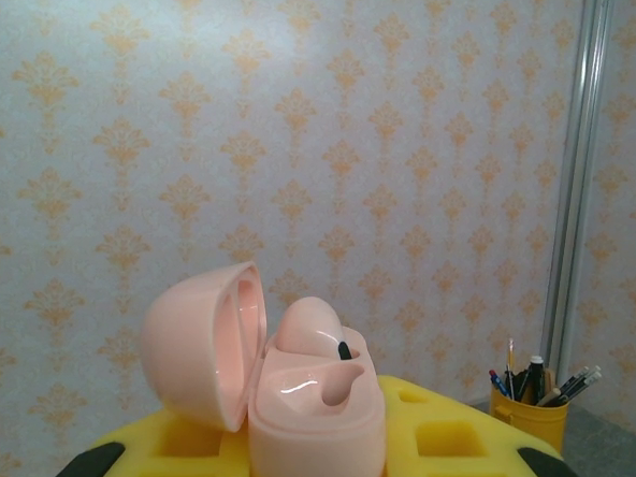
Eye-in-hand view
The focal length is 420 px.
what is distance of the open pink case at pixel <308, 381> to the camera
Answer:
About 69 millimetres.
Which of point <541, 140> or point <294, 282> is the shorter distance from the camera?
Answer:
Point <294, 282>.
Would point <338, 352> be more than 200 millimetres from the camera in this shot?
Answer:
No.
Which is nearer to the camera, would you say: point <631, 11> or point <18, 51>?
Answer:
Point <18, 51>.
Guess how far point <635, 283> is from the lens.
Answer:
About 714 millimetres.
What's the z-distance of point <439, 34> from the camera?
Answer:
About 647 millimetres.
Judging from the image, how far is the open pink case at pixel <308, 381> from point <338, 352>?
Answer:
About 11 millimetres.
